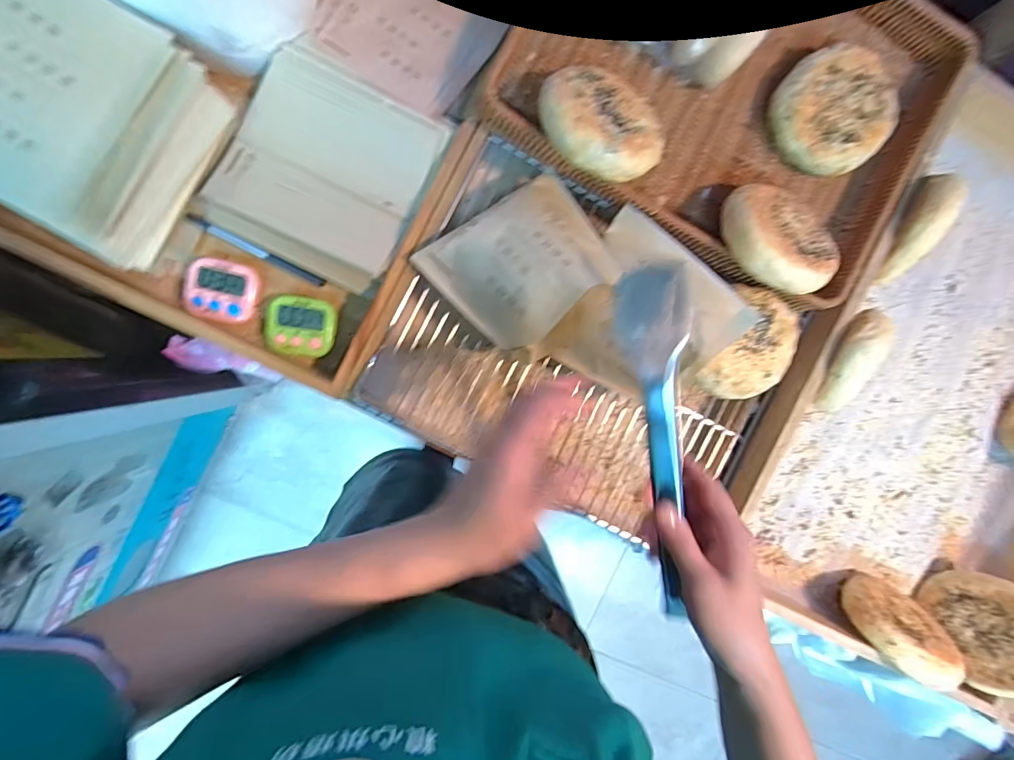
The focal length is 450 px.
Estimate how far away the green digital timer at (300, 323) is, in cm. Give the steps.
Opposite edges: (262, 326), (337, 326)
True span ≈ 7.9 cm
Span in pixels = 337 − 262 = 75 px
Distance from the camera = focal length × true span / span in pixels = 450 × 7.9 / 75 = 47.4 cm
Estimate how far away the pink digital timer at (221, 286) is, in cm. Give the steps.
Opposite edges: (182, 281), (259, 300)
True span ≈ 7.9 cm
Span in pixels = √((259 − 182)² + (300 − 281)²) = 79 px
Distance from the camera = focal length × true span / span in pixels = 450 × 7.9 / 79 = 45.0 cm
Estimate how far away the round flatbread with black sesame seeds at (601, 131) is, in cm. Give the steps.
Opposite edges: (539, 124), (661, 125)
True span ≈ 11.0 cm
Span in pixels = √((661 − 539)² + (125 − 124)²) = 122 px
Distance from the camera = focal length × true span / span in pixels = 450 × 11.0 / 122 = 40.6 cm
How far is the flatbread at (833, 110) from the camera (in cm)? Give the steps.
Opposite edges: (833, 43), (832, 176)
True span ≈ 13.6 cm
Span in pixels = √((833 − 832)² + (176 − 43)²) = 133 px
Distance from the camera = focal length × true span / span in pixels = 450 × 13.6 / 133 = 46.0 cm
